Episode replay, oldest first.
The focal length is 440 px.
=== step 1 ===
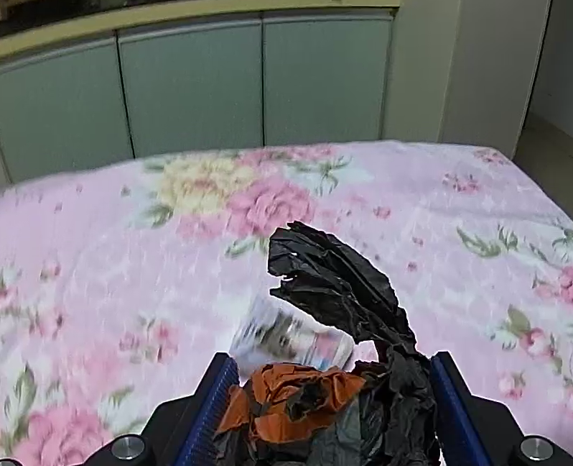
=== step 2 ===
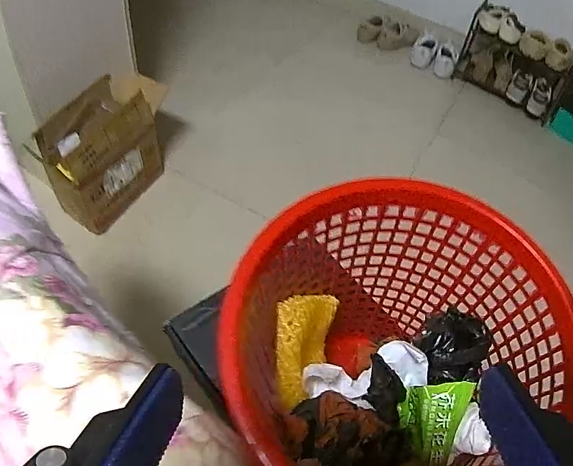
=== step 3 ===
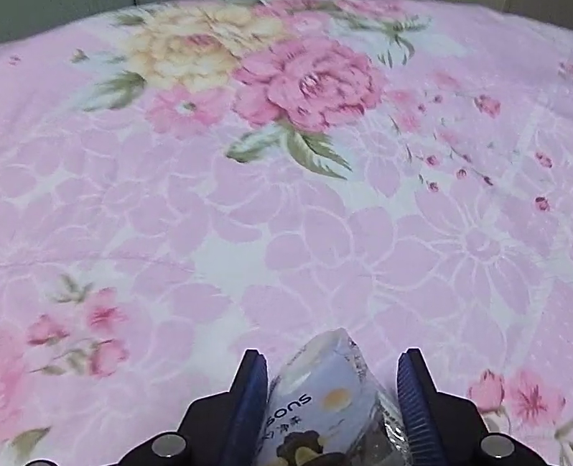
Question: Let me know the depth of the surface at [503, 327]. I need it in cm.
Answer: 15.1

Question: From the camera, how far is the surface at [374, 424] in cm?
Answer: 8.7

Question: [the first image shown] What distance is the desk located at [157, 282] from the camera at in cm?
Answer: 33.4

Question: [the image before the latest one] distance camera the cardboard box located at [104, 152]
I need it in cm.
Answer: 91.7

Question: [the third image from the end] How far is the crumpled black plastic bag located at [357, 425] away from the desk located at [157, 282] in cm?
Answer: 26.5

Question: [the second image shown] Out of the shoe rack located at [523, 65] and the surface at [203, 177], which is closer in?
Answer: surface at [203, 177]

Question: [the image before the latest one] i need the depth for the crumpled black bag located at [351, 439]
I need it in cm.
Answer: 22.9

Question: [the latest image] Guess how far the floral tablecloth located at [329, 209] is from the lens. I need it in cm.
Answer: 18.3

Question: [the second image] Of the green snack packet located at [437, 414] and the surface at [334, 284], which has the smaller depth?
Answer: green snack packet located at [437, 414]

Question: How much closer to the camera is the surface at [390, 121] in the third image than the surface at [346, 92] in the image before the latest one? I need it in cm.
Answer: 119.4

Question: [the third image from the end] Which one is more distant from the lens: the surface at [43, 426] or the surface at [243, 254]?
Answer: surface at [243, 254]

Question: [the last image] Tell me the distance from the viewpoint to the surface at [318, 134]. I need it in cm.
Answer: 20.8

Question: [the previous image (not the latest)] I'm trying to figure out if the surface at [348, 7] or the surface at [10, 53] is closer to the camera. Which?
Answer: surface at [10, 53]

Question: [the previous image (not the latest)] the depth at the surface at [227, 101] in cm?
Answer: 135.0

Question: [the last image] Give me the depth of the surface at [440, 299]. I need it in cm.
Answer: 15.9

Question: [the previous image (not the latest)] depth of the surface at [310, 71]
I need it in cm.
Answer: 147.5

